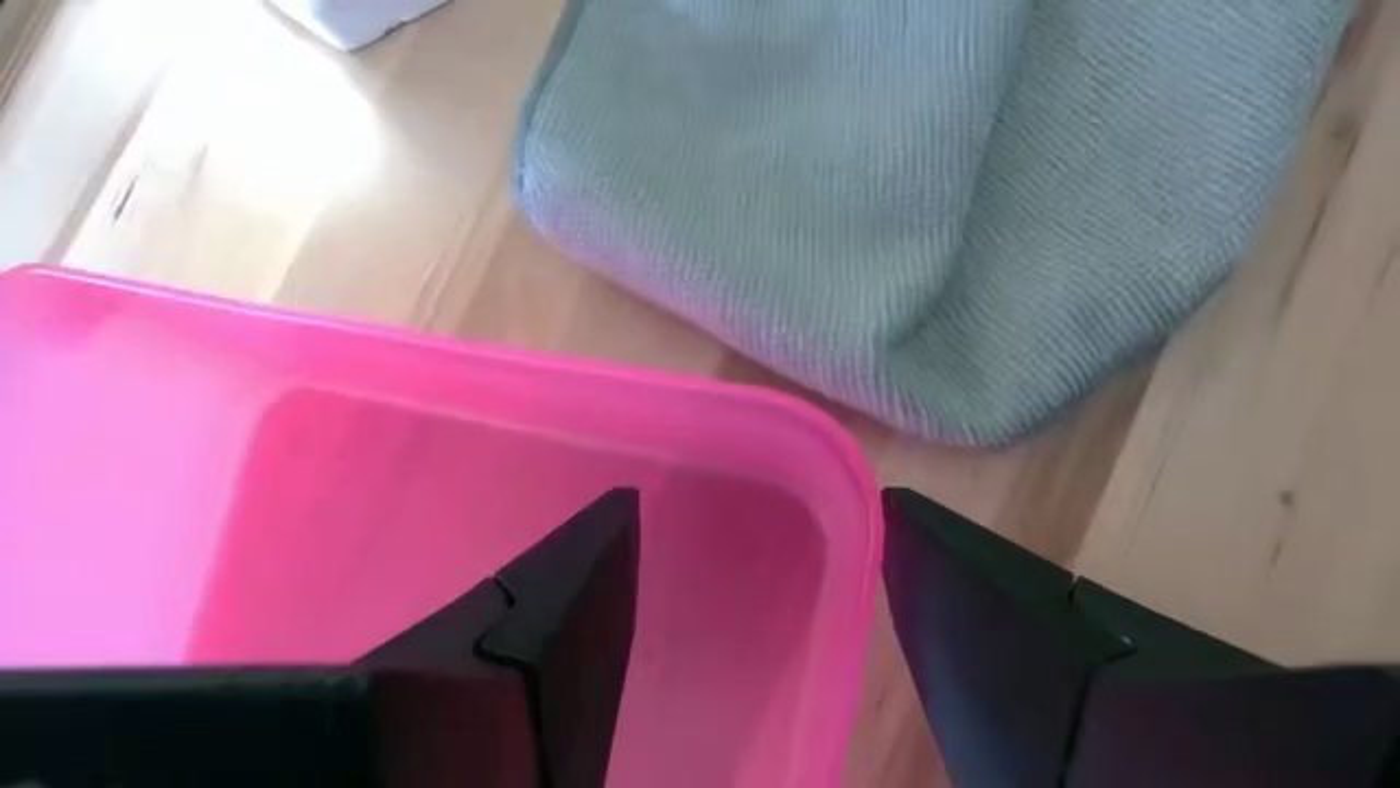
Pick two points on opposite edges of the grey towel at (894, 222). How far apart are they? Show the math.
Real size ≈ 16.3 cm
Edges: (534, 222), (1254, 222)
Size in pixels = 1254 − 534 = 720 px
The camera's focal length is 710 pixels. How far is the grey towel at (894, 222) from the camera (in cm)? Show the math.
Distance from the camera = focal length × real size / size in pixels = 710 × 16.3 / 720 = 16.1 cm
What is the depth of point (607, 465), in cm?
17.1
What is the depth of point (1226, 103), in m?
0.149
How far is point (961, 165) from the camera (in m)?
0.161
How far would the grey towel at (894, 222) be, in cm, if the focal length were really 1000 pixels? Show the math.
Distance from the camera = focal length × real size / size in pixels = 1000 × 16.3 / 720 = 22.6 cm
